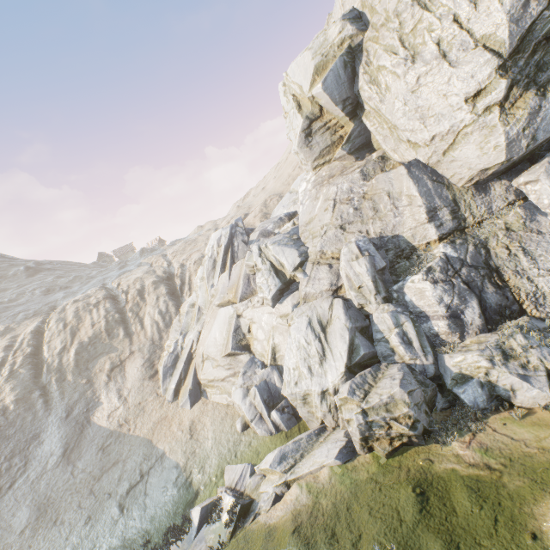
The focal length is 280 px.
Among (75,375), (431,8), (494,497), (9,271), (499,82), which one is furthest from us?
(9,271)

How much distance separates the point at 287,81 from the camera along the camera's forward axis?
77.3ft

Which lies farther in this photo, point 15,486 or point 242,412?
point 15,486

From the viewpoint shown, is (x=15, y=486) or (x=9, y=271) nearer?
(x=15, y=486)

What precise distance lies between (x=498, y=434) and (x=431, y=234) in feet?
29.9

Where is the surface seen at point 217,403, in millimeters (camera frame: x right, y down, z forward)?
(-4104, 9227, 19750)

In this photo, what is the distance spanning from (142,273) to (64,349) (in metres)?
15.3

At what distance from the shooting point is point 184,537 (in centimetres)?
1259

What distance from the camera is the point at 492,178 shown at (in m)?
14.1

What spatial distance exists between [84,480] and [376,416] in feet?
64.7

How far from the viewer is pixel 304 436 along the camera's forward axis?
44.4ft

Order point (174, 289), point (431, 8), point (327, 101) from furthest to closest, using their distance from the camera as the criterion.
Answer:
point (174, 289)
point (327, 101)
point (431, 8)

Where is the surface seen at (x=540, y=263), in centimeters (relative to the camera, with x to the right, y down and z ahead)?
(1188, -52, 1228)

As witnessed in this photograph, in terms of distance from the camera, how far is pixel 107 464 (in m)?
18.7

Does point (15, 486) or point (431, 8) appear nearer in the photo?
point (431, 8)

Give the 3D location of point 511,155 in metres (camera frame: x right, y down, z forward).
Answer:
(10.79, -5.46, 12.53)

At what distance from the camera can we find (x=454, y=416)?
10.9 m

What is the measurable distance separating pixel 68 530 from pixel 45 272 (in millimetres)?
77909

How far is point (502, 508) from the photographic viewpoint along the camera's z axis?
24.2ft

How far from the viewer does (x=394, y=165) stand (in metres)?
17.7

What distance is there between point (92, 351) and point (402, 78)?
36.0 metres

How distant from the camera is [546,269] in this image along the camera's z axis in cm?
1213

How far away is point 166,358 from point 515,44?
29.9 m
